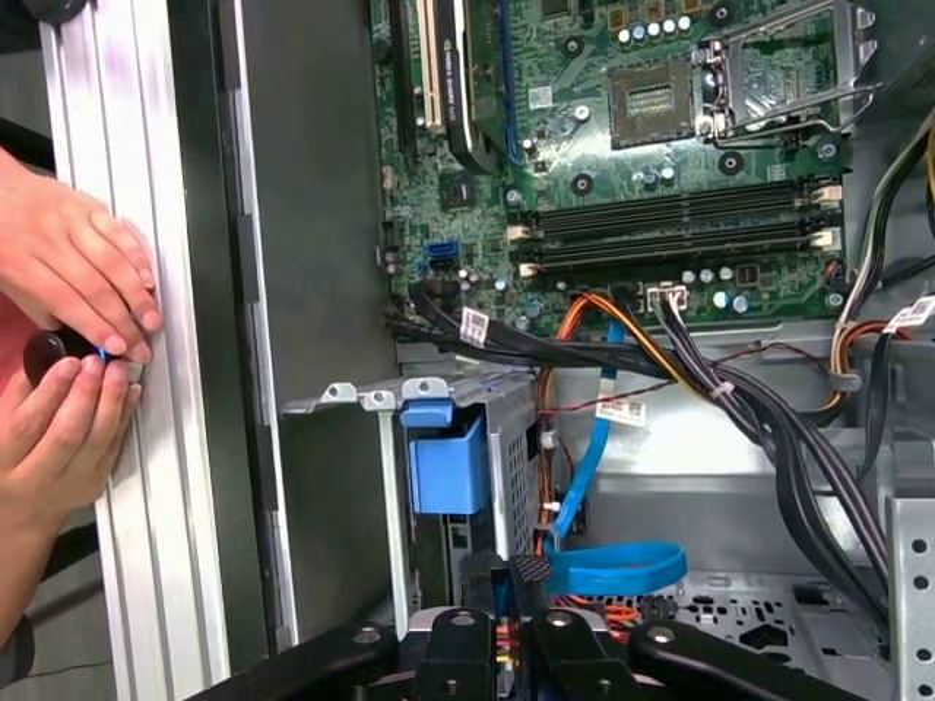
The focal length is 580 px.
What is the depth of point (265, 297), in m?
0.210
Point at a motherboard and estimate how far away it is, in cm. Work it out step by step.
Pixel: (637, 152)
Edge pixels: (383, 167), (846, 167)
Size in the image = 846 - 383 = 463 px
True size ≈ 24.8 cm
Distance from the camera = focal length × true size / size in the image = 580 × 24.8 / 463 = 31.1 cm
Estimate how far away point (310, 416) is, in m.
0.267
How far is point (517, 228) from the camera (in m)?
0.312
